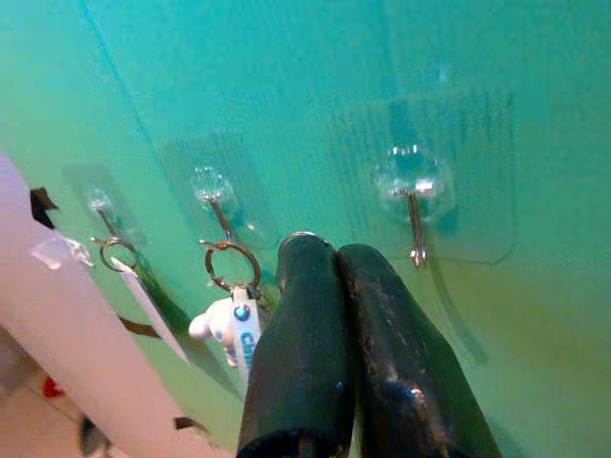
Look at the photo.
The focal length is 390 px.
**Question:** Which is further off, the point at [554, 105] or the point at [311, 132]?
**Answer:** The point at [311, 132].

**Question:** Which is farther away in this picture, the point at [175, 286] or the point at [554, 288]?
**Answer:** The point at [175, 286].

**Question:** Are the camera and the point at [171, 44] separated by more than 6 centimeters?
**Answer:** Yes.

**Question:** Which is nearer in depth, the point at [234, 104] or the point at [545, 250]?
**Answer:** The point at [545, 250].

**Question:** Find the real distance, not the image one, between the point at [234, 104] and the point at [311, 132].
**Answer:** 3.1 centimeters.

**Question:** Say how far the point at [175, 286] is from the point at [554, 105].
**Answer:** 21.1 centimeters.

